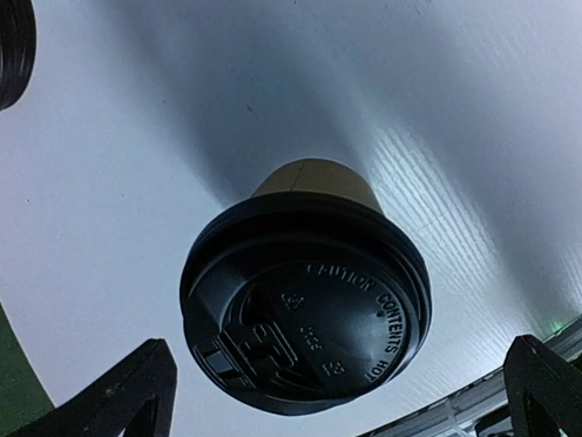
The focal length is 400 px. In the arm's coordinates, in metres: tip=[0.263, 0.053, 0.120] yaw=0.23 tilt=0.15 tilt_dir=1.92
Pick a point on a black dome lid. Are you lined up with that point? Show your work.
Black dome lid: at (305, 303)
Spot straight below the gripper: (340, 313)
Offset right in the image ~ -0.010 m
Offset up in the image ~ 0.003 m
Image right, in the arm's axes = (cos(yaw), sin(yaw)) = (cos(0.23), sin(0.23)) = (0.974, 0.228)
Image up, in the arm's axes = (-sin(yaw), cos(yaw)) = (-0.228, 0.974)
Move = offset right * image right + offset up * image up = -0.010 * (0.974, 0.228) + 0.003 * (-0.228, 0.974) = (-0.010, 0.001) m
Goal = tip + move = (0.263, 0.053) + (-0.010, 0.001) = (0.253, 0.054) m
Length of the move = sqrt((-0.010)**2 + 0.001**2) = 0.010 m
Lined up (within 0.02 m)? 0.010 < 0.02, so yes
